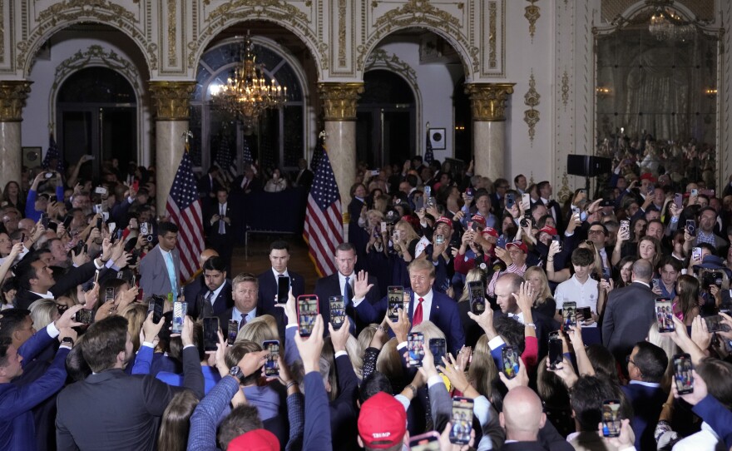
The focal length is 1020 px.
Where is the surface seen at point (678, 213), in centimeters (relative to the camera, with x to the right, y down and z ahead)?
(434, -17, 1420)

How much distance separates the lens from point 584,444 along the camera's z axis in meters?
5.31

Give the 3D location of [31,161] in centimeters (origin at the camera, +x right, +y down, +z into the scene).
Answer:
(-804, -155, 2453)

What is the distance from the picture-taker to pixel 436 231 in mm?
11398

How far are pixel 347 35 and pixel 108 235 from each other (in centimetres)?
1053

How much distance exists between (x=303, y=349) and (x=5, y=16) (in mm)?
15519

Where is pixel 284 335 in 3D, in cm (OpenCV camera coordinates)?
(-69, 93, 859)

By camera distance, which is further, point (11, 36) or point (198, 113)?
point (198, 113)

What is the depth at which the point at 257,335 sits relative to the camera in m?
6.43

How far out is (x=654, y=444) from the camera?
6152 millimetres

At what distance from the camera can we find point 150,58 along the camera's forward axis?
19.2 metres

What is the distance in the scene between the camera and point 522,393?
4.89 m

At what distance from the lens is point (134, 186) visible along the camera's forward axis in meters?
15.7

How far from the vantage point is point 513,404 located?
15.9 feet

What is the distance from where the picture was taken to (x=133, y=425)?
5.66m

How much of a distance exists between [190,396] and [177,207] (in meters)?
10.7

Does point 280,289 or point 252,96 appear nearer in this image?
point 280,289

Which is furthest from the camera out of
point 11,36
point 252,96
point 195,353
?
point 252,96

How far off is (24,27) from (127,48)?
6366mm

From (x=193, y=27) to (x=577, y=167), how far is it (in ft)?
25.2

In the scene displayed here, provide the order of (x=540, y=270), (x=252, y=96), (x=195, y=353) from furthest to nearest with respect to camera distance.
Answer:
(x=252, y=96) > (x=540, y=270) > (x=195, y=353)

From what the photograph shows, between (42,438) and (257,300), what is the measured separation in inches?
111

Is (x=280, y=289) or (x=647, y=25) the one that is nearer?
(x=280, y=289)
